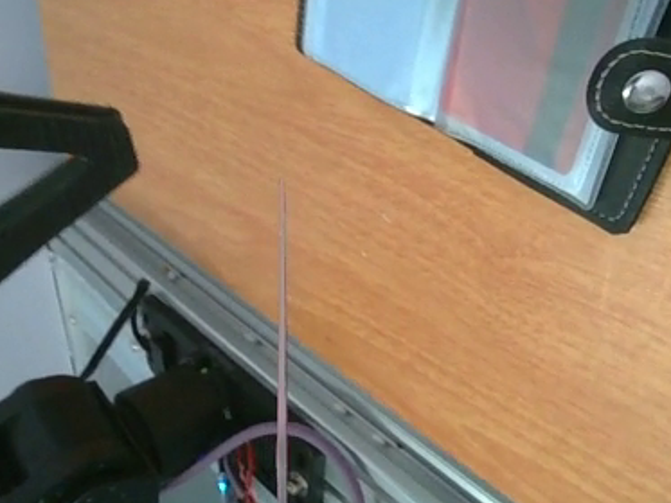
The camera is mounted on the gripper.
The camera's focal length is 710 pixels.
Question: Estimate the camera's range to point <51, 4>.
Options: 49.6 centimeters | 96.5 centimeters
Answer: 49.6 centimeters

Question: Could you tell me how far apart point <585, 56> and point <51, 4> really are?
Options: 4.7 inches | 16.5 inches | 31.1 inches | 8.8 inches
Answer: 16.5 inches

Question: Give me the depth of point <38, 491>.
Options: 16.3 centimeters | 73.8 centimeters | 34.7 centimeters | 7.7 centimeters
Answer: 34.7 centimeters

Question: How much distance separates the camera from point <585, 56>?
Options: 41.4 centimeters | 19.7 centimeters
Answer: 19.7 centimeters

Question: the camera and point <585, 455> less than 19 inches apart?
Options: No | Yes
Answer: Yes

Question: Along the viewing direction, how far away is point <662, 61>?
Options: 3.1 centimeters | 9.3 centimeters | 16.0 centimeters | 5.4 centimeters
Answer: 16.0 centimeters

